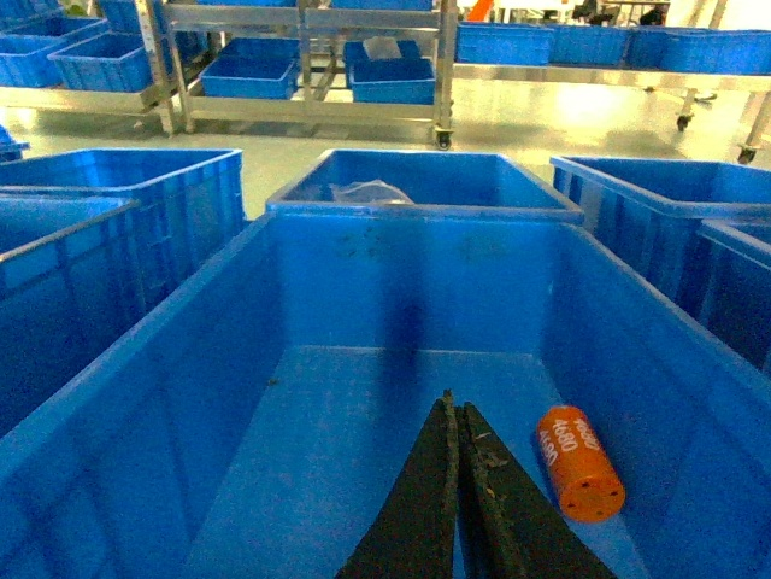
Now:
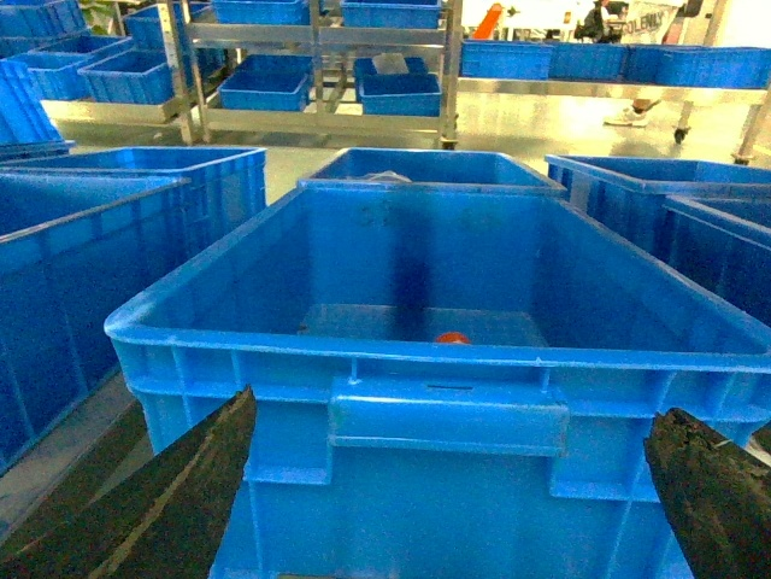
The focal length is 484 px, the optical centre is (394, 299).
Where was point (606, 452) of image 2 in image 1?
out of view
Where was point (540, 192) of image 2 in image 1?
[553, 216]
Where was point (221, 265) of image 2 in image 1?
[133, 370]
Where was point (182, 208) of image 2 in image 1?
[130, 236]
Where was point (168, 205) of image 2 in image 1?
[108, 237]
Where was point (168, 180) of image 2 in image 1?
[113, 202]
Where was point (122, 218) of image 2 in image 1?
[42, 262]
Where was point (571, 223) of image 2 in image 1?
[595, 265]
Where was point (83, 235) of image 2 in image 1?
out of view
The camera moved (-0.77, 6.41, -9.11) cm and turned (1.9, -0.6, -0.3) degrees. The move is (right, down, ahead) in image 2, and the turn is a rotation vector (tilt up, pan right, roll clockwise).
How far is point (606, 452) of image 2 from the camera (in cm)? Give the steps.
In image 1: out of view, so can't triangulate
Depth ~ 22.5 cm
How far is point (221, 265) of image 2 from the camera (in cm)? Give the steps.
In image 1: (133, 370)
Lens distortion: small
Without the rotation = (133, 370) rotated by (-1.9, 0.6, 0.3) degrees = (138, 385)
Parallax in y = 385 - 265 = 120 px
Pixels from centre = 385 - 299 = 86 px
Depth = (focal length * move down - pixels from centre * move ahead) / parallax = (484 * 6.41 - 86 * (-9.11)) / 120 = (3102.44 - (-783.46)) / 120 = 3885.9 / 120 = 32.4 cm
